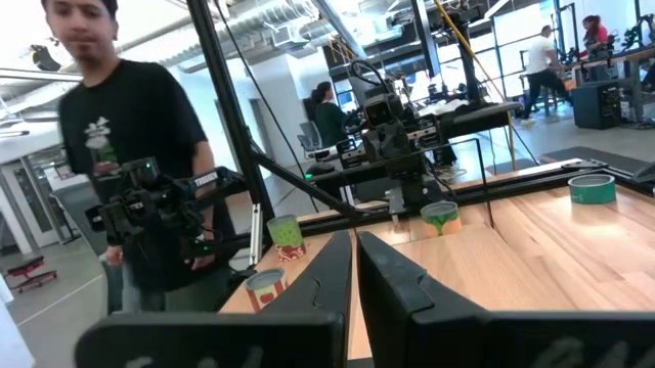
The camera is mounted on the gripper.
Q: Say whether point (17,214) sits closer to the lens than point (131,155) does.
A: No.
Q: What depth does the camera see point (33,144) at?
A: 14.7 feet.
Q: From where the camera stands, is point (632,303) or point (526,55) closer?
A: Point (632,303).
